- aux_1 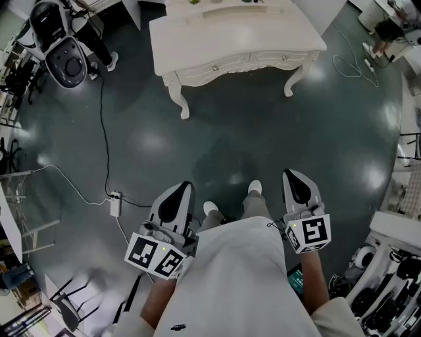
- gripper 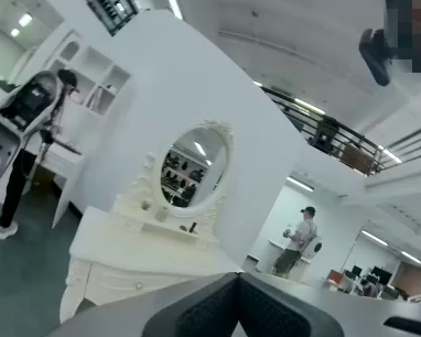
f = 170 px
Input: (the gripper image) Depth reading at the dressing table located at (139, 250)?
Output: 2.4 ft
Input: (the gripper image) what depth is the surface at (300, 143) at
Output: 5.0 ft
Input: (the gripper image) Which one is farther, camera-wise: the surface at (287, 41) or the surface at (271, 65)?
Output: the surface at (271, 65)
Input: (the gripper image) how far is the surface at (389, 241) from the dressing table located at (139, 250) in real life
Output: 20.5 ft
